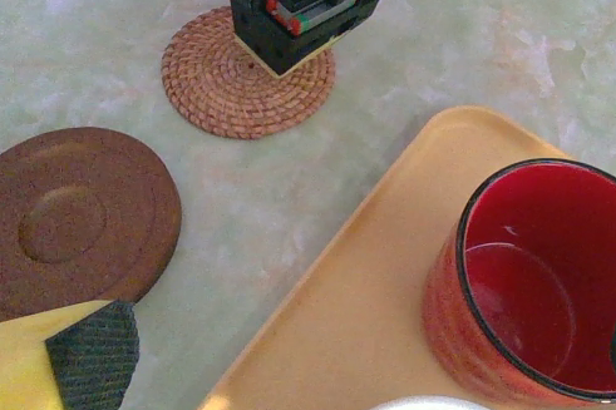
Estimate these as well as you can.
which way must the red cup travel sideways to end up centred in the photo?
A) right
B) left
B
Going by the photo, to move the red cup to where the yellow tray at (339,350) is, would you go right or left?
A) left
B) right
A
Starting from the yellow tray at (339,350), which way in the image do you go to reach the red cup: up or down?
A) down
B) up
B
